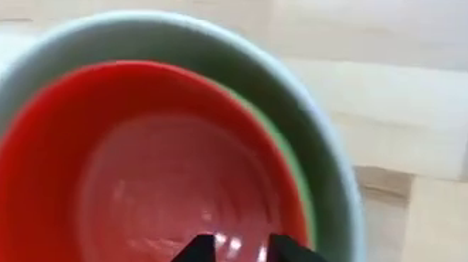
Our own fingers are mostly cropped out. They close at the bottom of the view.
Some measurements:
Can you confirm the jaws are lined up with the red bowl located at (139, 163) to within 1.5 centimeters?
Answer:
nope
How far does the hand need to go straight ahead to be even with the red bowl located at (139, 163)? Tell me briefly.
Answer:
Approx. 7.7 centimeters.
